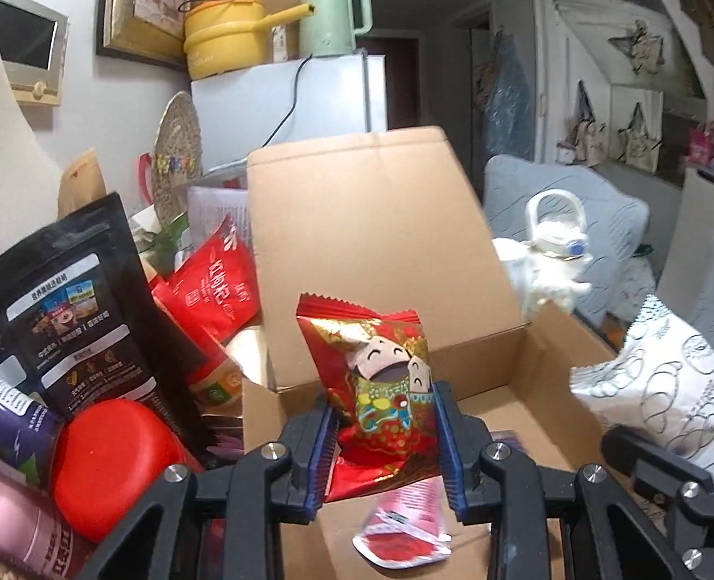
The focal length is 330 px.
The red bag @ column 216, row 289 lies at roughly 0.355 m from the camera.
The open cardboard box @ column 555, row 353 lies at roughly 0.248 m from the camera.
Point column 620, row 244 lies at roughly 0.424 m from the camera.
Point column 510, row 101 lies at roughly 1.623 m from the camera.
